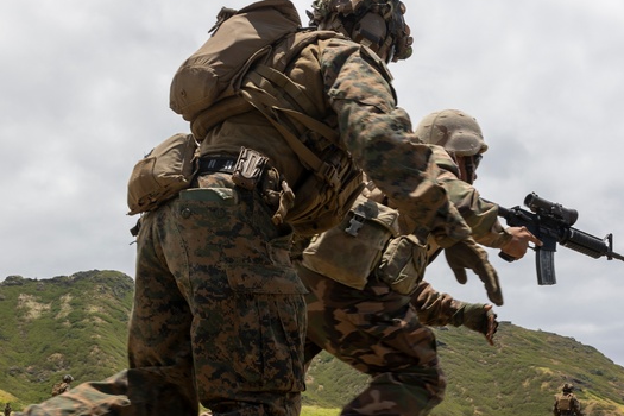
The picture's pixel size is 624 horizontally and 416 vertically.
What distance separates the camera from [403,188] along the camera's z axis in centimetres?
240

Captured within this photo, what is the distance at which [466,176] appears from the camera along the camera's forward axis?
15.9 feet

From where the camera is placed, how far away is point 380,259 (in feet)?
11.5

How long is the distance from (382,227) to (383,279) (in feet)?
1.07

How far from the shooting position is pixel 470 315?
13.6 feet

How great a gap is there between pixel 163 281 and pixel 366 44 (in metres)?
1.51

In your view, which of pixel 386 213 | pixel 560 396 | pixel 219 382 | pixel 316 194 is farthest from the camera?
pixel 560 396

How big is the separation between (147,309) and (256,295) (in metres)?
0.51

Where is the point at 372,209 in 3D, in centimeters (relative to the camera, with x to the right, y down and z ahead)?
(29, 1, 342)

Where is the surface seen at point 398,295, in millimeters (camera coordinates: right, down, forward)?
(440, 444, 3581)

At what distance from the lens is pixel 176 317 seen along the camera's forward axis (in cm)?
260

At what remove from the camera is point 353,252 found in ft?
11.0

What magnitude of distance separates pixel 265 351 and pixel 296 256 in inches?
47.3

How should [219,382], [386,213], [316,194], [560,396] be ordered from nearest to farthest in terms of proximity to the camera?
[219,382] < [316,194] < [386,213] < [560,396]

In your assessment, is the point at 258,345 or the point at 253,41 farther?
the point at 253,41

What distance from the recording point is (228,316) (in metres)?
2.30

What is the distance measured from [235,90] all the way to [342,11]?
38.3 inches

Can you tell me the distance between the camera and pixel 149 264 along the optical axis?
262cm

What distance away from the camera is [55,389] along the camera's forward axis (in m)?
20.3

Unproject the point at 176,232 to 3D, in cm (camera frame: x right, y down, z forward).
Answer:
(-47, 9, 244)

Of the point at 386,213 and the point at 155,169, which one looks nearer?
the point at 155,169

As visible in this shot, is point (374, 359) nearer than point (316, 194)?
No

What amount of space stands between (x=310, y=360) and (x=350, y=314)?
0.55 m
